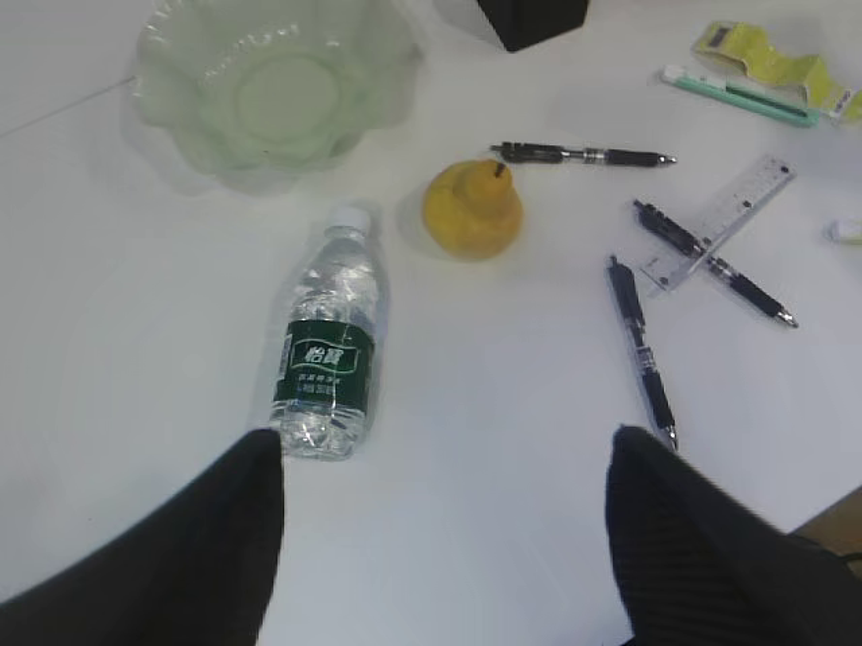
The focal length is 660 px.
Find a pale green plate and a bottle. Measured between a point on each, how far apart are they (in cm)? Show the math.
Pale green plate: at (256, 84), depth ≈ 57.2 cm
Bottle: at (318, 416), depth ≈ 41.3 cm
Difference across the image ≈ 27.1 cm
Depth difference = 57.2 - 41.3 = 15.9 cm
Distance = sqrt(difference across the image^2 + depth difference^2) = sqrt(27.1^2 + 15.9^2) = 31.4 cm
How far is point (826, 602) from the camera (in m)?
0.067
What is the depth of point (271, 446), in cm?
11.0
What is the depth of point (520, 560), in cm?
43.1
